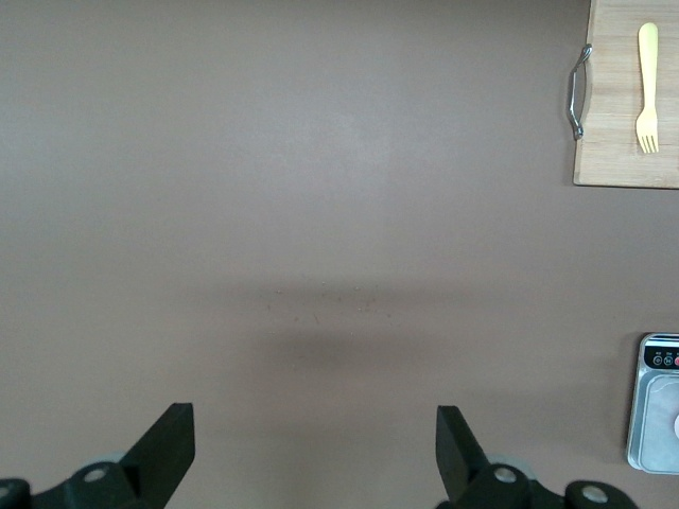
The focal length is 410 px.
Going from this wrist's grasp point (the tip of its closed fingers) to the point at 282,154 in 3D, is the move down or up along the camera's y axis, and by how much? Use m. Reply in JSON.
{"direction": "up", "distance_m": 0.205}

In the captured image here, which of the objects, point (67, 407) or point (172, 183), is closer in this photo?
point (172, 183)

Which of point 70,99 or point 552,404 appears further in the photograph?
point 552,404

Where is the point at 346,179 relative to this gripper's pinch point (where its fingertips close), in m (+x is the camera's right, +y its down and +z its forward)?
(0.015, -0.170, 0.396)

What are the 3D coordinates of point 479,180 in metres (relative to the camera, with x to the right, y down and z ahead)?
(0.185, -0.106, 0.557)

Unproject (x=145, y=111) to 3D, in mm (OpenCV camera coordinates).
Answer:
(-267, -200, 554)

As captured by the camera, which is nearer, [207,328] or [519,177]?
[519,177]

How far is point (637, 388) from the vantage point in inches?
22.58

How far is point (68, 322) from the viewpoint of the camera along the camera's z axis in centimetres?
59.7

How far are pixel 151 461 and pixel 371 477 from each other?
580 mm

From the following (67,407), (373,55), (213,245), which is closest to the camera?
(373,55)

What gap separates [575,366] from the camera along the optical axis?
58.8 centimetres

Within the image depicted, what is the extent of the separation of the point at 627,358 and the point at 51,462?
875mm

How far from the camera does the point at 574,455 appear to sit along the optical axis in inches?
23.86

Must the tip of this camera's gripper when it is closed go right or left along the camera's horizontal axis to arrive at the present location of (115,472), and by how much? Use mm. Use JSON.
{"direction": "left", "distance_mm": 48}

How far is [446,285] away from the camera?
1.894 ft

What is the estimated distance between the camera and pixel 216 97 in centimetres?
54.9

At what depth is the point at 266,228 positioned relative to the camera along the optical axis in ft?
1.88

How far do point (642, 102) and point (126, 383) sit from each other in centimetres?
81.3

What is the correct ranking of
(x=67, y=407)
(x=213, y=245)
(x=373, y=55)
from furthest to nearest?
(x=67, y=407), (x=213, y=245), (x=373, y=55)

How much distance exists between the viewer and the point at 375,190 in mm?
562

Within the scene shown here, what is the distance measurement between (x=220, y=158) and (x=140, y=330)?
0.903 feet

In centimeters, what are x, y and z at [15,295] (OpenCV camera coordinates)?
(-47.6, 5.3, 59.3)

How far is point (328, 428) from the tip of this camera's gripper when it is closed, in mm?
485

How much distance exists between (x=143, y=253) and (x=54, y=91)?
0.25 meters

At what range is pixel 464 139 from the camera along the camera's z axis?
1.804 feet

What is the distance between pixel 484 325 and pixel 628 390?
0.23 m
